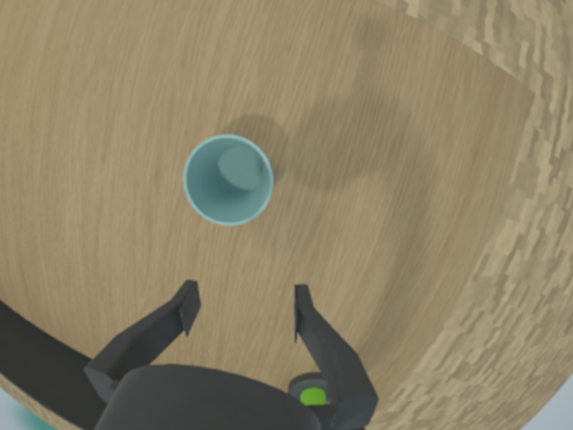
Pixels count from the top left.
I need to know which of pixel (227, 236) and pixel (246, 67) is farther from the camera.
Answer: pixel (227, 236)
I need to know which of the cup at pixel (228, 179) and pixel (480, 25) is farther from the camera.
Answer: pixel (480, 25)
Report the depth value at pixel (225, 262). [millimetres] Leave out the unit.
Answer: 366
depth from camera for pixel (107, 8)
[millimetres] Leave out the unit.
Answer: 254
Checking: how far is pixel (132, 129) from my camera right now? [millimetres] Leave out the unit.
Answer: 311
